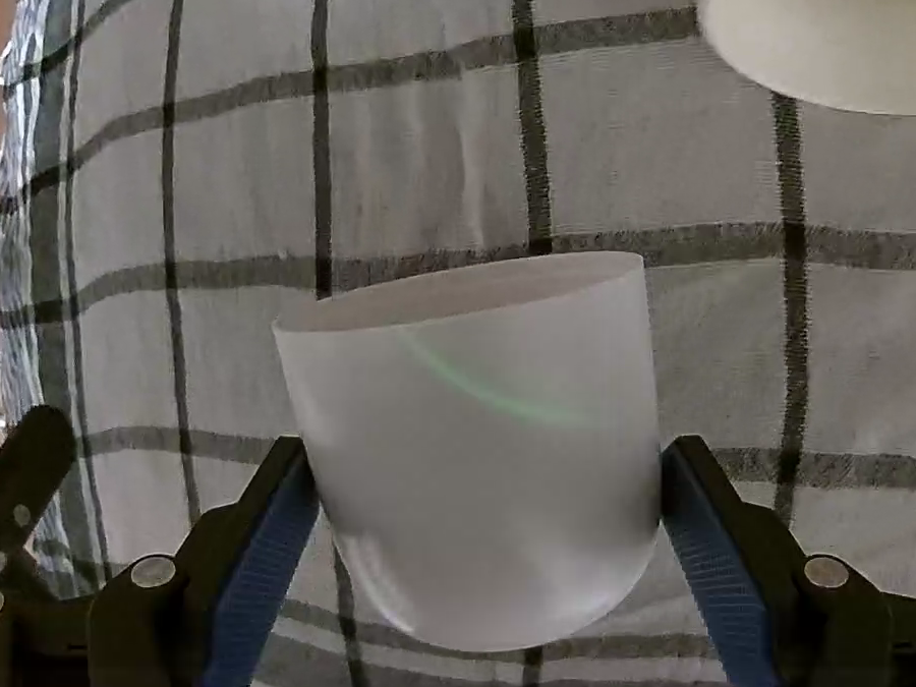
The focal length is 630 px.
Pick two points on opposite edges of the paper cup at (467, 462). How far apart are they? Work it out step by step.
Actual span ≈ 5.6 cm
Opposite edges: (319, 490), (656, 428)
Span in pixels = sqrt((656 - 319)^2 + (490 - 428)^2) = 343 px
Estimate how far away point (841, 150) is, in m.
0.125
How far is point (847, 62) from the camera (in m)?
0.112
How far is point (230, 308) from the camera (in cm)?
17.5
